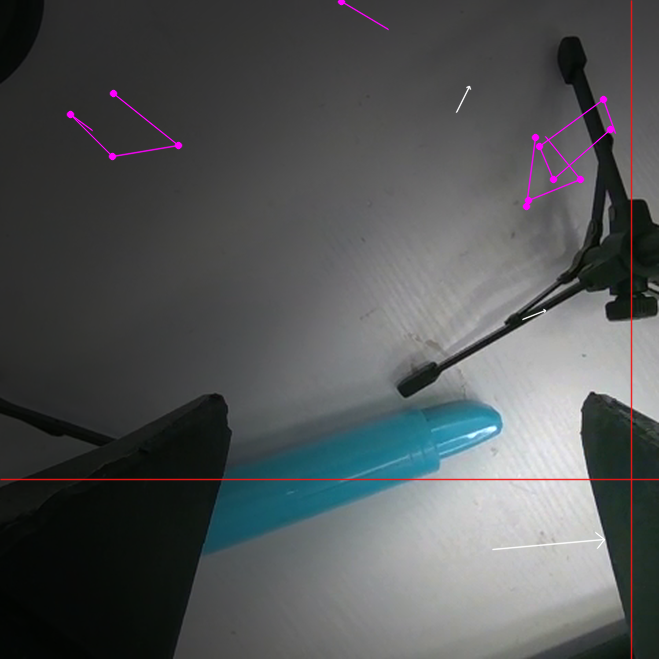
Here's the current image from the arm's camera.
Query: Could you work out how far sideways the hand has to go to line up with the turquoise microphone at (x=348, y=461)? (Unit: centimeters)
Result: Left: 2.8 cm.
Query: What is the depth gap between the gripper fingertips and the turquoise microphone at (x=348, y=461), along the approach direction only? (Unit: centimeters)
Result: 5.0 cm.
